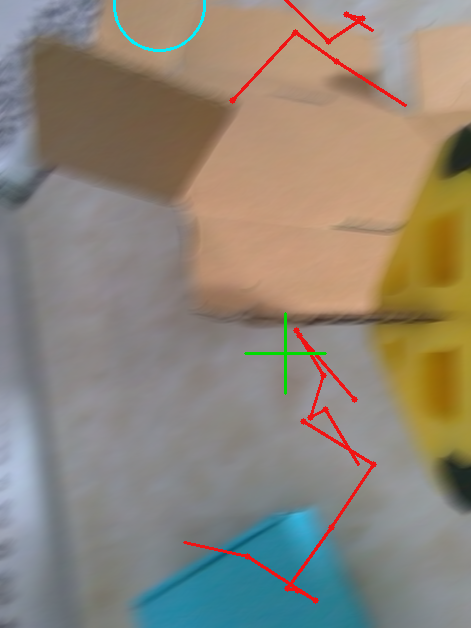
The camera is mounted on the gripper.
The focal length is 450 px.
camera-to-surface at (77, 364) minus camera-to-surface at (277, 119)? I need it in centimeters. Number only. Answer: 23.8
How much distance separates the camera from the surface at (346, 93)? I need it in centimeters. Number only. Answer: 27.5
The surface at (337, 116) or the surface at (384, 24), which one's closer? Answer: surface at (337, 116)
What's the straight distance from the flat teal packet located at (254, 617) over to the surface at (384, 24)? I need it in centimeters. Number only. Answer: 43.6
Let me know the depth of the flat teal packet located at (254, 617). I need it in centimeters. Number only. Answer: 23.9
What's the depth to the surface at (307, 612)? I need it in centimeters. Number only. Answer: 22.4
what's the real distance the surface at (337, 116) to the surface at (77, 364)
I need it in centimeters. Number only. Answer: 34.5
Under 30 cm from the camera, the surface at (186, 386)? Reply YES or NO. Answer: NO
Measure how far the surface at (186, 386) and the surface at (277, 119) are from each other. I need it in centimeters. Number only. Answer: 21.9
